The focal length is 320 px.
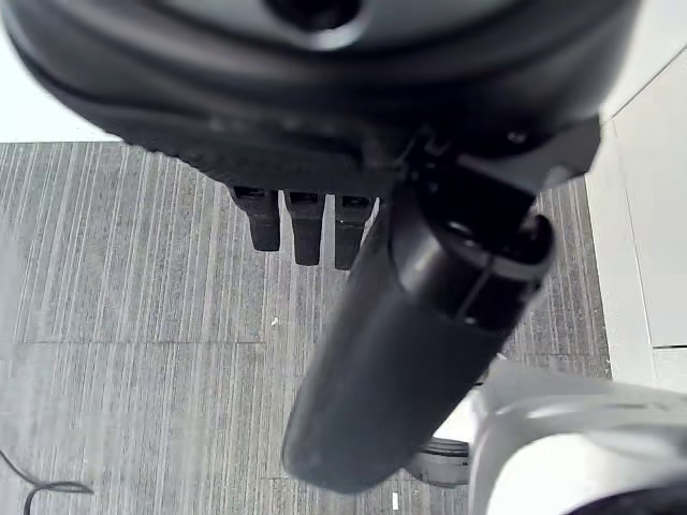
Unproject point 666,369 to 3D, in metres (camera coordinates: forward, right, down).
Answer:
(0.485, 0.465, 0.149)

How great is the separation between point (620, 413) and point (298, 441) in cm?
8.3

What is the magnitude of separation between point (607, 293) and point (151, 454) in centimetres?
87.0

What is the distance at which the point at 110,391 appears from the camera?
0.57 metres

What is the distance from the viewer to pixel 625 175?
22.08 inches

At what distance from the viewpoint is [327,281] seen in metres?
0.60

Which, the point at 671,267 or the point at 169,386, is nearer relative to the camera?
the point at 671,267

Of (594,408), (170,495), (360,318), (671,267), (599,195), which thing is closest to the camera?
(360,318)

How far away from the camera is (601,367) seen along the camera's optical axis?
61.3 cm

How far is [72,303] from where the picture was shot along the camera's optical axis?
60.2cm

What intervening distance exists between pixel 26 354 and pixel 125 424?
0.766 ft

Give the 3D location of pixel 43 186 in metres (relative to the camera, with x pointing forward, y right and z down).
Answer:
(0.655, -0.638, -0.171)

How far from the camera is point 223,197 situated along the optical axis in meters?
0.64

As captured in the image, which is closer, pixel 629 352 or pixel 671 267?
pixel 671 267

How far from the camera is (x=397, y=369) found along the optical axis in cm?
6.4

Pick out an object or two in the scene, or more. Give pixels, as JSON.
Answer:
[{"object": "striped floor", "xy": [129, 300]}]

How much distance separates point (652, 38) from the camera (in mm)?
467

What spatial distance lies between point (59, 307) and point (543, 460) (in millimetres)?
795
